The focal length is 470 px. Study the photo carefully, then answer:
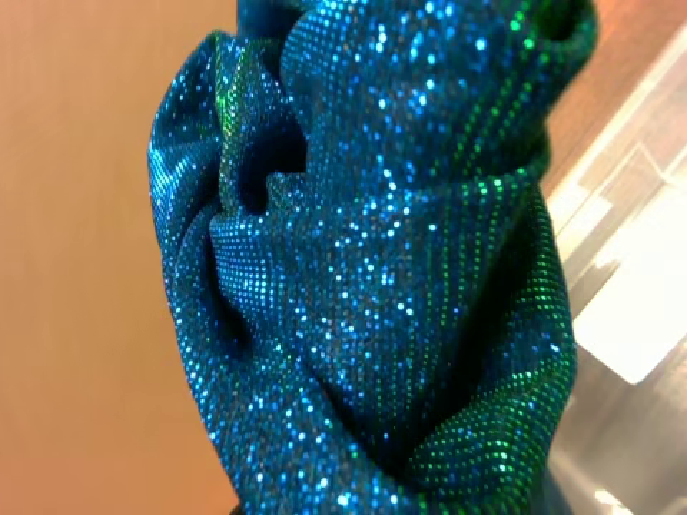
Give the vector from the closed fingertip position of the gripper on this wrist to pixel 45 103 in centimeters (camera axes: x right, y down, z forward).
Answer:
(-19.2, -13.3, 20.4)

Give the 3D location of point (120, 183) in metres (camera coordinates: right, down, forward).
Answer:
(-0.170, -0.056, 0.356)

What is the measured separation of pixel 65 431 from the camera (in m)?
0.463

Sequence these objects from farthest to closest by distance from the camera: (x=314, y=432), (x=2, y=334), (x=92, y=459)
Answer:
(x=92, y=459), (x=2, y=334), (x=314, y=432)

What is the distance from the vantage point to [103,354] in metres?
0.436

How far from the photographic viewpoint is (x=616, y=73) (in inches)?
18.32

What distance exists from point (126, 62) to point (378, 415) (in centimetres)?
31.7

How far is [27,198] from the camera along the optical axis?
32.4 cm

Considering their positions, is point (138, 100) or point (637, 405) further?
point (637, 405)

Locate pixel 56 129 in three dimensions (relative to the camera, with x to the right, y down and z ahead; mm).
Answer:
(-192, -86, 310)

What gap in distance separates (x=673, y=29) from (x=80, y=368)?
0.647 meters

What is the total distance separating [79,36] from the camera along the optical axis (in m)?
0.290

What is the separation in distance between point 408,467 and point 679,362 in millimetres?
401

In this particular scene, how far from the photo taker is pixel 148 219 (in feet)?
1.254

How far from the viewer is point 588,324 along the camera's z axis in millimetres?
426

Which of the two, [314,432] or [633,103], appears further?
[633,103]

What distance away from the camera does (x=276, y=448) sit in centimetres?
7.8

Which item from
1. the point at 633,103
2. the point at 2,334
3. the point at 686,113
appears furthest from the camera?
the point at 633,103

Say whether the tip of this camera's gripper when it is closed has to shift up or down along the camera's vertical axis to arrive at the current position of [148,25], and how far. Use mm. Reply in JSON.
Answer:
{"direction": "up", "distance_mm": 188}

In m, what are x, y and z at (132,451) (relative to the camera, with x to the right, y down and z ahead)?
(-0.246, 0.226, 0.538)

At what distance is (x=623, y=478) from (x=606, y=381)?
80 millimetres

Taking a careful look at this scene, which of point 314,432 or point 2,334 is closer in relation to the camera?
point 314,432

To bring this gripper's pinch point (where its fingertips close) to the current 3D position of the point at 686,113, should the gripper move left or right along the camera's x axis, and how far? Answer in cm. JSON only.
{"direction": "right", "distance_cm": 31.3}

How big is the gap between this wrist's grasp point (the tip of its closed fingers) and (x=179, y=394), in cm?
48.7

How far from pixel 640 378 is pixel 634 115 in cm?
24.8

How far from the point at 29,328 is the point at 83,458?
0.662 ft

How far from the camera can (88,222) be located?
35.8cm
